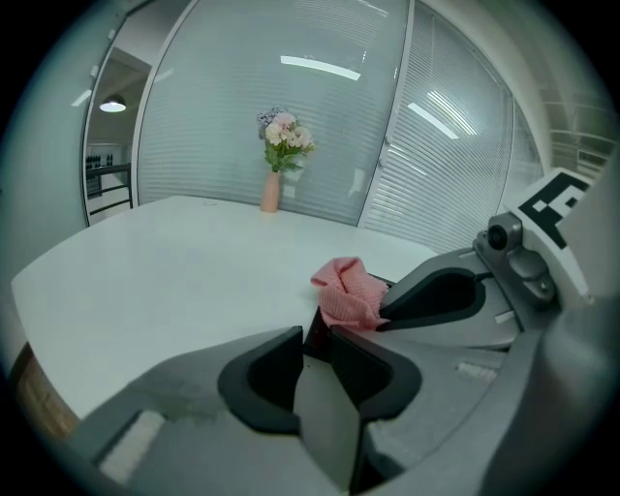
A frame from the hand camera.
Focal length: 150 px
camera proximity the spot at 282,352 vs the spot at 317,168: The spot at 282,352.
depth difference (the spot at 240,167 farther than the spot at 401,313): 0.367 m.
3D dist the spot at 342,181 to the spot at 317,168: 0.108 m.
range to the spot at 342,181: 0.521 m.
